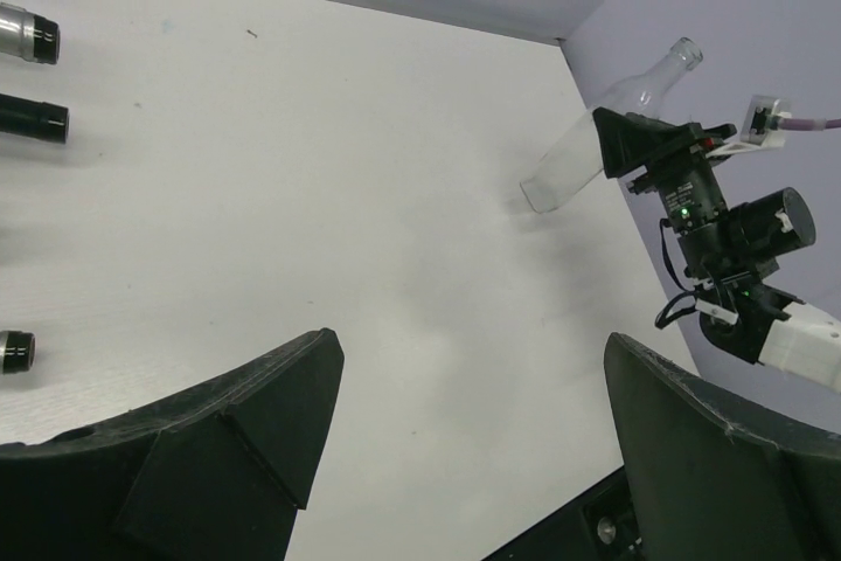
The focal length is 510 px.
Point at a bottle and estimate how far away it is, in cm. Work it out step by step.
Location: (571, 164)
Opposite edges: (529, 202), (694, 43)
Size in pixels = sqrt((694 - 529)**2 + (202 - 43)**2) = 229 px
Real size ~ 27.8 cm
Depth = focal length * real size / size in pixels = 510 * 27.8 / 229 = 61.9 cm
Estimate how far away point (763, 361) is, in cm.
46.3
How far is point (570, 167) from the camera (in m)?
0.63
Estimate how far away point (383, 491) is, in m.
0.48
